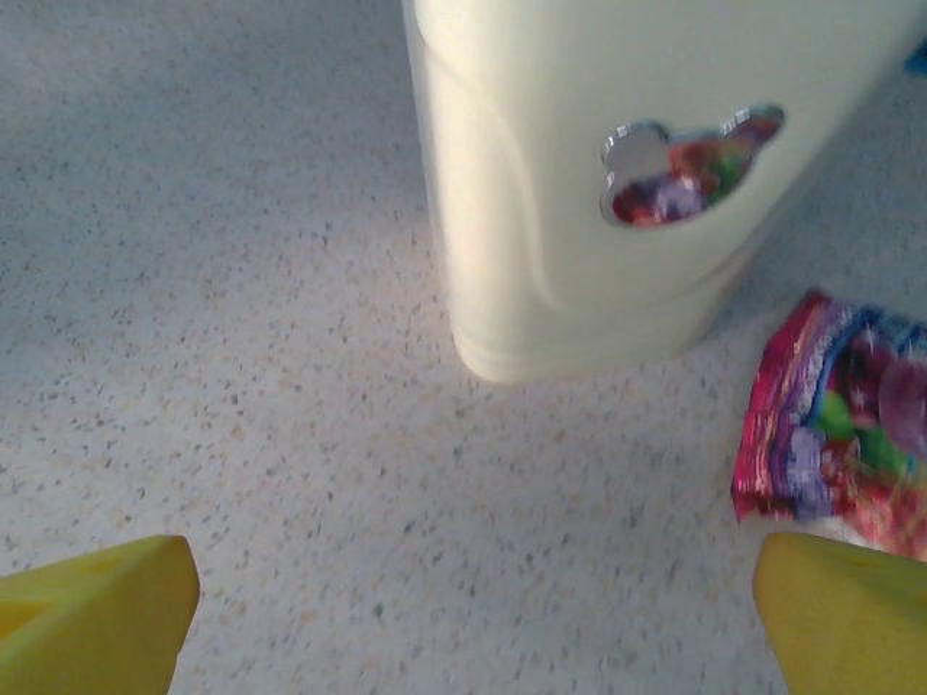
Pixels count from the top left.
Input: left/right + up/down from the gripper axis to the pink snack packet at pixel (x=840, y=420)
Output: right by 130 mm / down by 37 mm
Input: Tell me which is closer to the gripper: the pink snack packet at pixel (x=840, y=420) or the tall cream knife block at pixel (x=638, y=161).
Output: tall cream knife block
